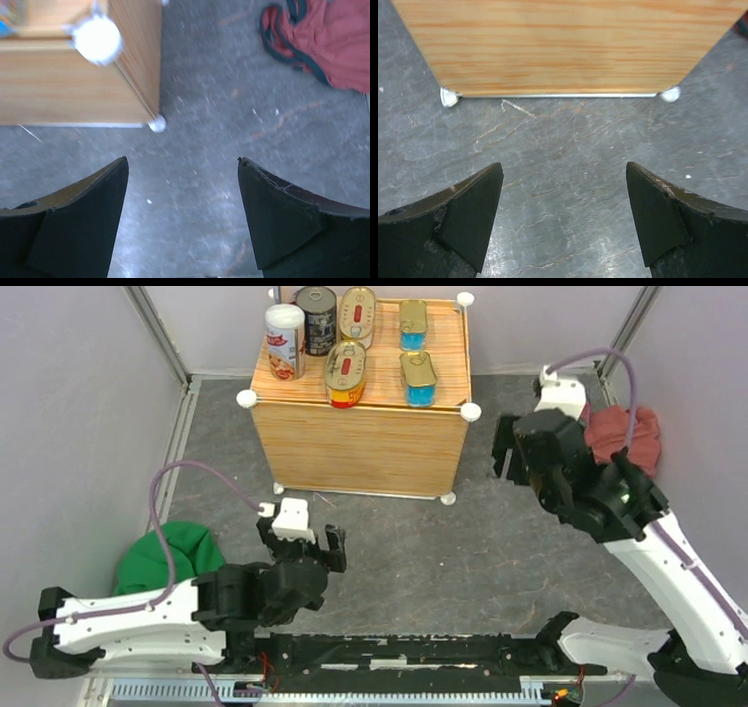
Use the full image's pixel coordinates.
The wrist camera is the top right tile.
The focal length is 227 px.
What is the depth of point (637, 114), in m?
0.414
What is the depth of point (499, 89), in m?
0.368
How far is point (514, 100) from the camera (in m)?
0.398
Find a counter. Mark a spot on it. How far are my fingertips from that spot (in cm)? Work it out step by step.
Where the fingertips would meet: at (563, 168), depth ≈ 14.9 cm
Counter: at (563, 46), depth ≈ 29.9 cm
Ahead = object depth - fingertip depth = 29.9 - 14.9 = 15.0 cm
Right of the fingertips ≈ -0.2 cm
Down from the fingertips ≈ -14.1 cm
Distance = sqrt(ahead^2 + right^2 + down^2) = sqrt(15.0^2 + (-0.2)^2 + (-14.1)^2) = 20.6 cm
